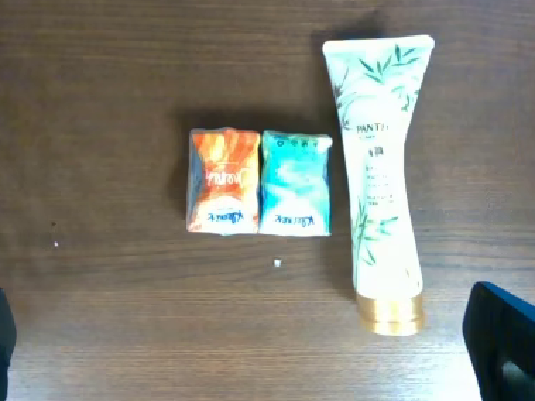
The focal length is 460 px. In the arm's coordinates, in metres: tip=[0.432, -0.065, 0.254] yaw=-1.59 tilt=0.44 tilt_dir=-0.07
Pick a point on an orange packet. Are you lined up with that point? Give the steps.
Orange packet: at (223, 164)
Spot straight below the gripper: (232, 190)
Gap right in the image ≈ -0.005 m
Gap up in the image ≈ 0.018 m
Image right, in the arm's axes = (cos(yaw), sin(yaw)) = (cos(-1.59), sin(-1.59)) = (-0.019, -1.000)
Image up, in the arm's axes = (-sin(yaw), cos(yaw)) = (1.000, -0.019)
Move = gap right × image right + gap up × image up = -0.005 × (-0.019, -1.000) + 0.018 × (1.000, -0.019) = (0.018, 0.005) m
New position = tip + move = (0.432, -0.065) + (0.018, 0.005) = (0.450, -0.060) m
Length of the move = √(0.018² + 0.005²) = 0.019 m
Lined up (within 0.02 m)? 0.019 < 0.02, so yes
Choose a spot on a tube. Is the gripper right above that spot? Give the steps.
Tube: at (377, 65)
Spot straight below the gripper: (232, 190)
Gap right in the image ≈ 0.102 m
Gap up in the image ≈ 0.090 m
Image right, in the arm's axes = (cos(yaw), sin(yaw)) = (cos(-1.59), sin(-1.59)) = (-0.019, -1.000)
Image up, in the arm's axes = (-sin(yaw), cos(yaw)) = (1.000, -0.019)
Move = gap right × image right + gap up × image up = 0.102 × (-0.019, -1.000) + 0.090 × (1.000, -0.019) = (0.088, -0.104) m
New position = tip + move = (0.432, -0.065) + (0.088, -0.104) = (0.520, -0.169) m
Length of the move = √(0.088² + (-0.104)²) = 0.136 m
Lined up (within 0.02 m)? 0.136 ≥ 0.02, so no
